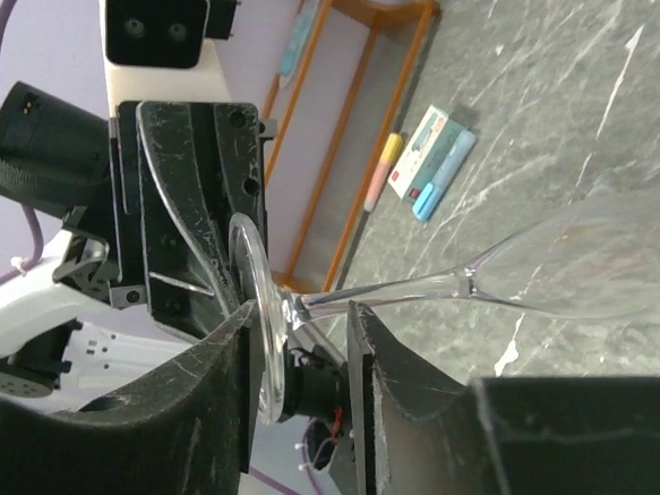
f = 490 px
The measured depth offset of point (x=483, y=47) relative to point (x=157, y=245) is thirty-eight centimetres.
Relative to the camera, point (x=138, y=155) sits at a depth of twenty-two centimetres.
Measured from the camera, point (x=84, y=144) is twenty-nine centimetres away.
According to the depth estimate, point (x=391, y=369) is nine centimetres from the camera.
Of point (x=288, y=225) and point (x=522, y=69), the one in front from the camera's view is point (x=522, y=69).
